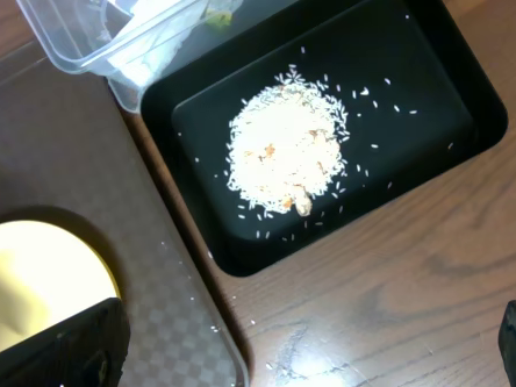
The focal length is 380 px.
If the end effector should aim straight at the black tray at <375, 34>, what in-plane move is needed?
2.4 in right and 2.5 in up

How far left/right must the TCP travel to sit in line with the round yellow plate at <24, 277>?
11.0 in left

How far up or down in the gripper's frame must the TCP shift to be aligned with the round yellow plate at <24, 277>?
6.0 in down

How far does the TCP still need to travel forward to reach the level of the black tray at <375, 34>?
roughly 12.2 in

